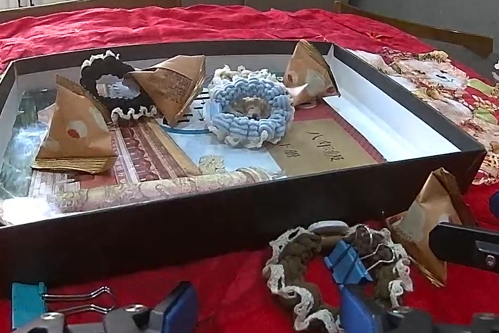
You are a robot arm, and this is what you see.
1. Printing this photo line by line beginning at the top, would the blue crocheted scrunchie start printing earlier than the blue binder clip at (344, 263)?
yes
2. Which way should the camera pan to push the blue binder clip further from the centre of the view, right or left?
left
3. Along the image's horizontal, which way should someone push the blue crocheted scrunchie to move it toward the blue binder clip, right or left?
right
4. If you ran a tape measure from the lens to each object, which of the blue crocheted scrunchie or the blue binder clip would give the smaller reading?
the blue binder clip
